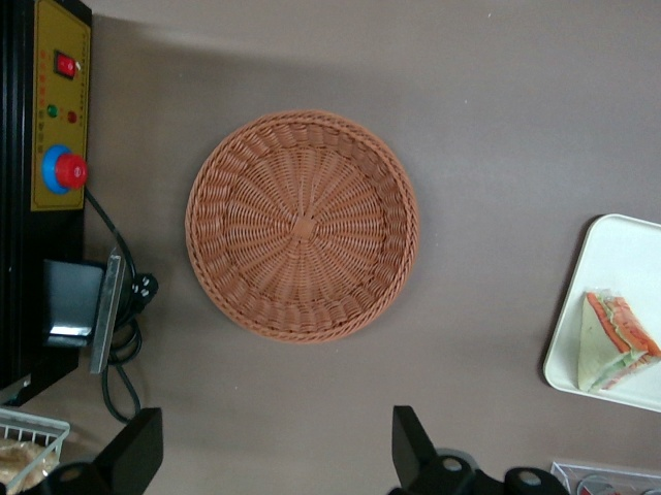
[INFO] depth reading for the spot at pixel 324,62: 52.6 centimeters.
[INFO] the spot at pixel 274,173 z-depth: 52.8 centimeters.
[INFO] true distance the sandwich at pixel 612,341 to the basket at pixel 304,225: 43.3 centimeters.
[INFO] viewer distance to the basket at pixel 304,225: 54.1 centimeters.
